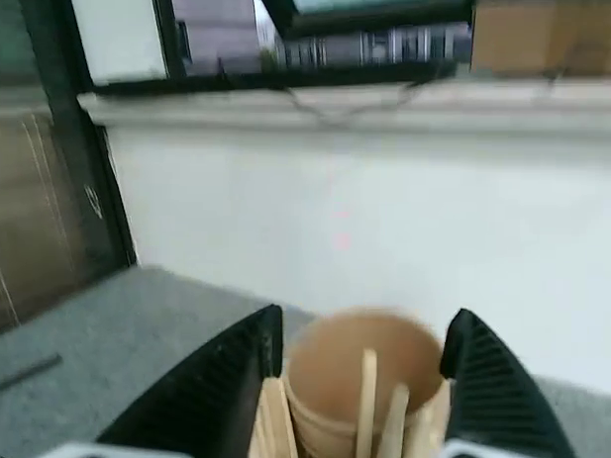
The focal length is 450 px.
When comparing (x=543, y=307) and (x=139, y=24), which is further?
(x=139, y=24)

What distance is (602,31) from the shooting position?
0.30m

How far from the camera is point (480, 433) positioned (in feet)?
0.26

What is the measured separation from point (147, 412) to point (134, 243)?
2.360ft

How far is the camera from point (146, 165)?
662mm

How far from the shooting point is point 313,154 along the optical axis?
488mm

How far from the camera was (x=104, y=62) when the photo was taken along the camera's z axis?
0.65 metres

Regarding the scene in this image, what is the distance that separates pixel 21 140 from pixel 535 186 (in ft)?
2.10

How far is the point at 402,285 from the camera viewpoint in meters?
0.48

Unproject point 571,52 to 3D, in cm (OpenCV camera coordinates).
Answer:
(19.3, -12.8, 32.1)

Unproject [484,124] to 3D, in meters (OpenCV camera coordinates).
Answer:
(0.147, -0.086, 0.364)

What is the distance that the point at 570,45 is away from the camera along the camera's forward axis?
0.32 meters

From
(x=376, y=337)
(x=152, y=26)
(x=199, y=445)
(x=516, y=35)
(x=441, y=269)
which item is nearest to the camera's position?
(x=199, y=445)

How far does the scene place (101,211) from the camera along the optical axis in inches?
27.99

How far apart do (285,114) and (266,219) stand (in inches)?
5.69

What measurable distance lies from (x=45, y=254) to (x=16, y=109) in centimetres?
20.9

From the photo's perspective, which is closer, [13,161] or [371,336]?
[371,336]

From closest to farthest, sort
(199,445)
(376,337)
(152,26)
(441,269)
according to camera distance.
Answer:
1. (199,445)
2. (376,337)
3. (441,269)
4. (152,26)

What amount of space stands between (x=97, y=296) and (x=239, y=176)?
26.6 cm

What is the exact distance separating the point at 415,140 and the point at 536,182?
11.0 cm

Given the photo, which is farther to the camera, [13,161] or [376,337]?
[13,161]

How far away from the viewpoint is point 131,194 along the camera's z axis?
2.328 feet

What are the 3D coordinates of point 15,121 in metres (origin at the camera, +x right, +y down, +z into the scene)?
(-0.392, -0.146, 0.613)
